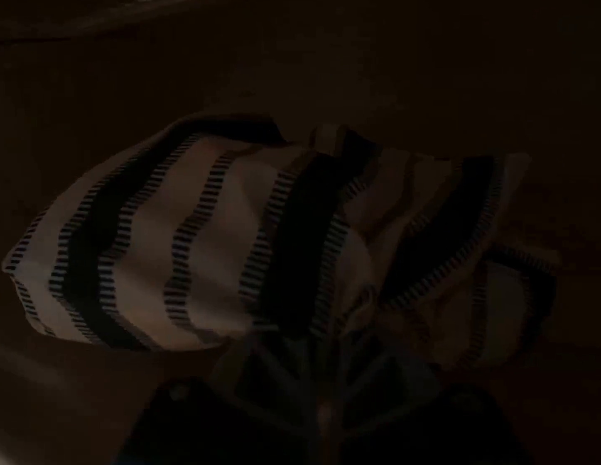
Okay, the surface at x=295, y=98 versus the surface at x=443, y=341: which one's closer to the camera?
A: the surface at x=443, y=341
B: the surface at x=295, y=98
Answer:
A
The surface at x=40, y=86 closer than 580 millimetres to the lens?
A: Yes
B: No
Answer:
A
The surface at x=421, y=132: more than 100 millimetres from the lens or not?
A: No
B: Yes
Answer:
B
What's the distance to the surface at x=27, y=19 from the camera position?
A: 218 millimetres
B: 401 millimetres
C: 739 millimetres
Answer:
A
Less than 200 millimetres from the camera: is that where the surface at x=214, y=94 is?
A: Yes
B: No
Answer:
B
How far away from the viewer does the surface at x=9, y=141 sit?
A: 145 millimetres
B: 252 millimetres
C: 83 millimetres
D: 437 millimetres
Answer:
B
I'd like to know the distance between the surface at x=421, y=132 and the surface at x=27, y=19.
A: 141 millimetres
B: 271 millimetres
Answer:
B
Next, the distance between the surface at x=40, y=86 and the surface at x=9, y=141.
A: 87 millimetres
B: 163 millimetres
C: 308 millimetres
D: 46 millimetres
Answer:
D
